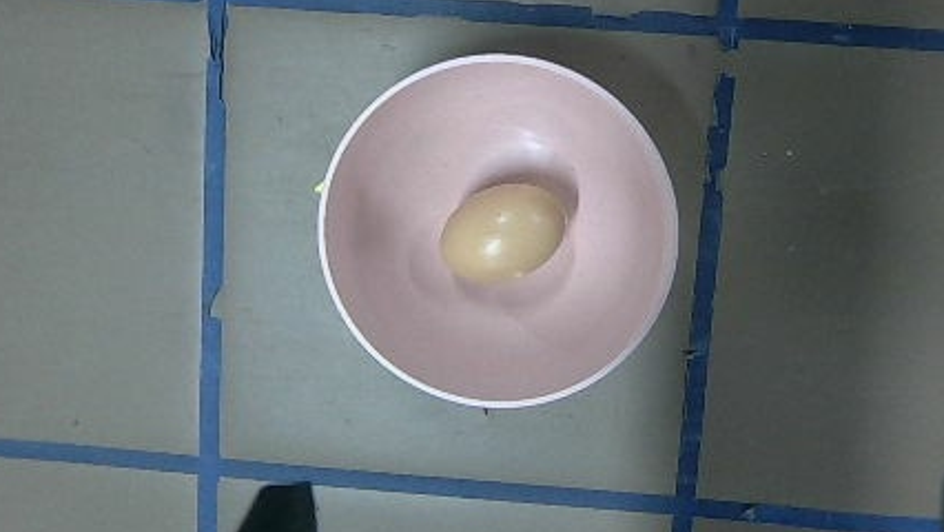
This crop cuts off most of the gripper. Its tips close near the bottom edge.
Which way should I jog the tool to line it up with the bowl at <384, 271>, left or right? Answer: left
The bowl at <384, 271>: still ahead of the fingertips after they advance 200 mm in the direction they face? Answer: yes
Tell me how far the end effector's fingertips are from the egg at <504, 236>. I need it in millimeters. Answer: 295
